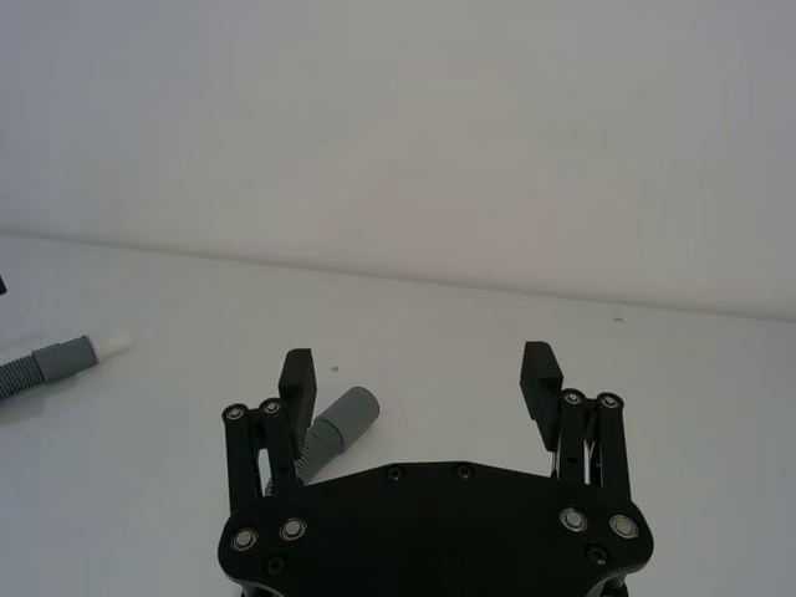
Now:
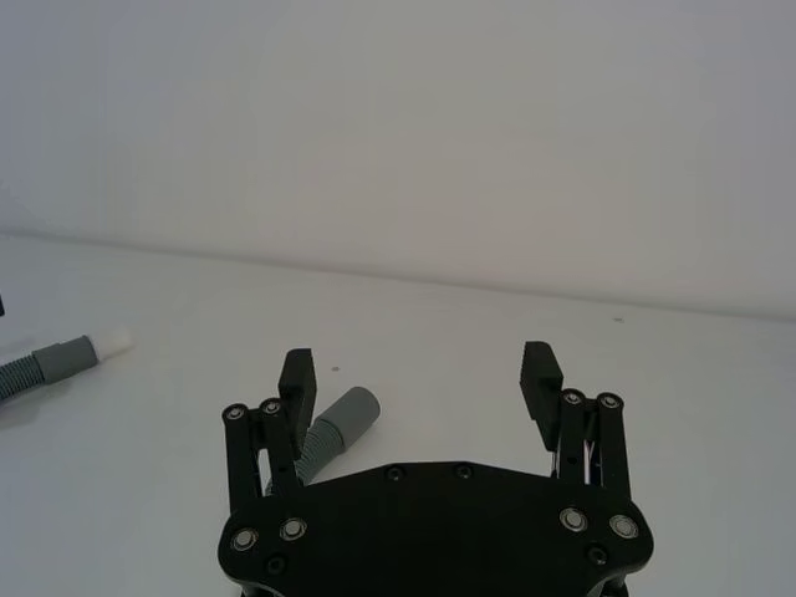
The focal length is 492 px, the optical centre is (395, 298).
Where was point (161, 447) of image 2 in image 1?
[160, 447]
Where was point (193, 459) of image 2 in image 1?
[192, 459]
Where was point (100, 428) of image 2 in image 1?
[98, 428]
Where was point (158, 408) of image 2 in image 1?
[157, 408]
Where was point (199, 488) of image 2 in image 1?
[198, 488]
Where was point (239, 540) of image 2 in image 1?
on the gripper
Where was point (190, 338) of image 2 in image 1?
[190, 338]
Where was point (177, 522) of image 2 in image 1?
[176, 523]
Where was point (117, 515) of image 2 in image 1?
[116, 515]
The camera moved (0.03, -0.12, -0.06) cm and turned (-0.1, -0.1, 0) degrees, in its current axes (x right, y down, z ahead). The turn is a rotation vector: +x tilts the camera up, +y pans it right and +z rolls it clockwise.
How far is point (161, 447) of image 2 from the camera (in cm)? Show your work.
Same point in image 1: (160, 447)
Lens distortion: small
Corrected for the turn = (160, 447) rotated by (0.1, 0.1, 0) degrees = (161, 446)
Parallax in y = 446 - 447 = -1 px, too small to triangulate
Depth by eye ≈ 35.7 cm
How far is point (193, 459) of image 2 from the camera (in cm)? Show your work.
Same point in image 1: (192, 459)
Lens distortion: small
Corrected for the turn = (192, 459) rotated by (0.1, 0.1, 0) degrees = (193, 458)
Parallax in y = 458 - 459 = -1 px, too small to triangulate
Depth by eye ≈ 34.7 cm
